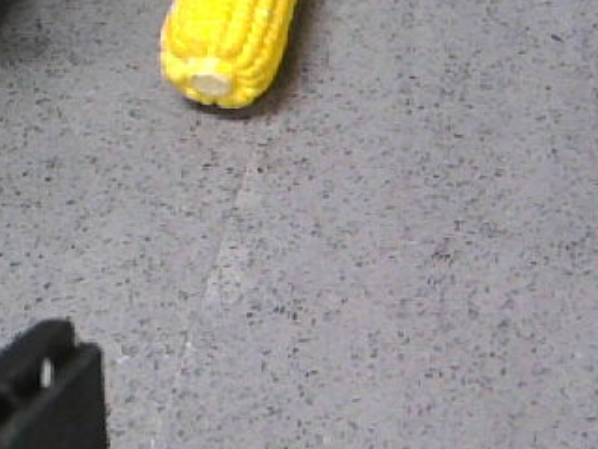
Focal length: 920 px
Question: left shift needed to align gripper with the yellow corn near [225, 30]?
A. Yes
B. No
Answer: A.

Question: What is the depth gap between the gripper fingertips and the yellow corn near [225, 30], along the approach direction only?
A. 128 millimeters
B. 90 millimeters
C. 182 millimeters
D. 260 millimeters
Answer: D.

